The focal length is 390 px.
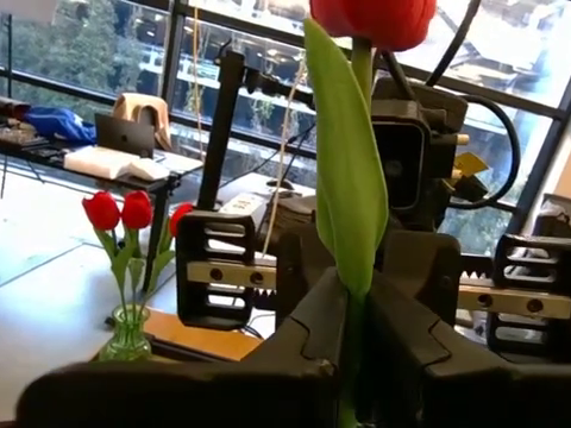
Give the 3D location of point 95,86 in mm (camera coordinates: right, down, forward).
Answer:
(-1555, -1054, 3315)

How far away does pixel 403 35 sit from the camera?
0.104 metres

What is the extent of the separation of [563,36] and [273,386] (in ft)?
12.411

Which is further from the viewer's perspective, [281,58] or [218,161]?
[281,58]

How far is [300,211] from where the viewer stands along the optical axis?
99.8 centimetres

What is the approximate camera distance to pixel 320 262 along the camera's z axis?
15.9cm

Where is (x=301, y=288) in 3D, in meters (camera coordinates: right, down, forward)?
(0.007, 0.031, 0.162)

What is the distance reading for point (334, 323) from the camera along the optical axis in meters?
0.070

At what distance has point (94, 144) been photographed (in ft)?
7.032

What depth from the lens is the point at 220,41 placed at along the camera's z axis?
10.272 ft

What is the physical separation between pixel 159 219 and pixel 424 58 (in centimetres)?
235.8

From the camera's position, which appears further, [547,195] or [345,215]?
[547,195]

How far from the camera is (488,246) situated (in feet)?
11.090

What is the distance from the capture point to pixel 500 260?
0.169 meters

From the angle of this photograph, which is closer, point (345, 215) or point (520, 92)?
point (345, 215)

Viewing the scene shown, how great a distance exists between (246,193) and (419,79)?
2481mm

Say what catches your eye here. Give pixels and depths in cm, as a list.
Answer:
- long leaf (345, 178): 9.0 cm

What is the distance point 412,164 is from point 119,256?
0.397 m
